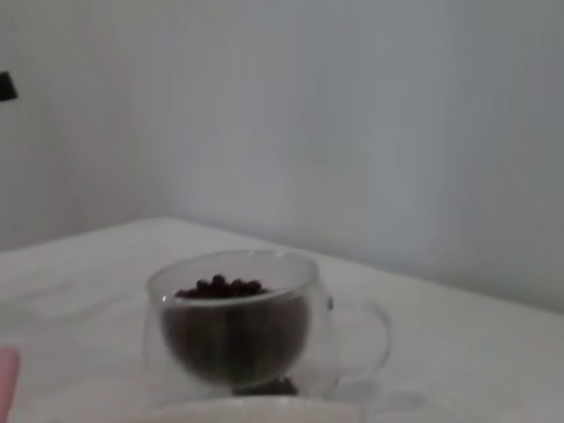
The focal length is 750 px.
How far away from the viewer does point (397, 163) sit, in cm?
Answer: About 57 cm from the camera.
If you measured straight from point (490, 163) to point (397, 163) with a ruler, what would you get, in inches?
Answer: Looks like 3 in.
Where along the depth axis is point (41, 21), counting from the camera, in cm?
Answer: Estimated at 90 cm.
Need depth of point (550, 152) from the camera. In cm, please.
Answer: Around 48 cm.
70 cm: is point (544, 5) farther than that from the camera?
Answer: No
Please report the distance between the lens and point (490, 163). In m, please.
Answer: Depth: 0.52 m.
